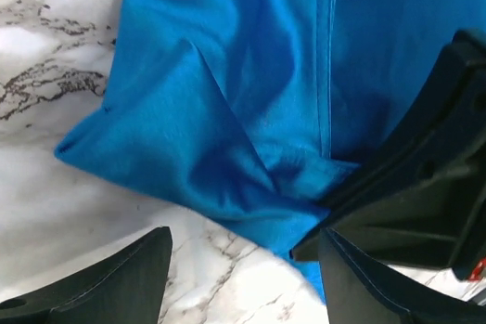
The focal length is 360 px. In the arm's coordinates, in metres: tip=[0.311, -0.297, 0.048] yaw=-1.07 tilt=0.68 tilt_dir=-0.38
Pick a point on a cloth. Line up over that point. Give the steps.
Cloth: at (262, 77)
Going straight down, the gripper lands at: (227, 221)
Gap right in the picture ~ 0.027 m
Gap up in the picture ~ 0.057 m
Picture right, in the arm's axes = (cos(yaw), sin(yaw)) = (cos(-1.07), sin(-1.07)) = (0.480, -0.877)
Picture up, in the arm's axes = (-sin(yaw), cos(yaw)) = (0.877, 0.480)
Move = gap right * picture right + gap up * picture up = 0.027 * (0.480, -0.877) + 0.057 * (0.877, 0.480) = (0.063, 0.004) m
New position = tip + move = (0.311, -0.297) + (0.063, 0.004) = (0.374, -0.293) m
Length of the move = sqrt(0.063**2 + 0.004**2) = 0.063 m
Lined up to begin with (within 0.02 m)? 0.063 >= 0.02, so no
